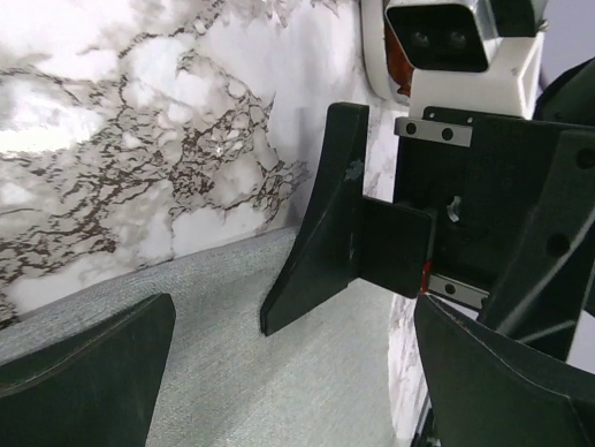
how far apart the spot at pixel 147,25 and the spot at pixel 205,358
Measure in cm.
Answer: 12.1 centimeters.
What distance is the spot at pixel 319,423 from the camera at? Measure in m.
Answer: 0.276 meters.
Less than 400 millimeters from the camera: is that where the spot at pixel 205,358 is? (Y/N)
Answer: Y.
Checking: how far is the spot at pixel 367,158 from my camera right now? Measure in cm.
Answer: 37.5 centimeters.
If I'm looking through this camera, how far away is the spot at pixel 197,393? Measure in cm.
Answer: 17.1 centimeters.
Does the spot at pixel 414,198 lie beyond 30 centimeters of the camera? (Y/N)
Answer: N.
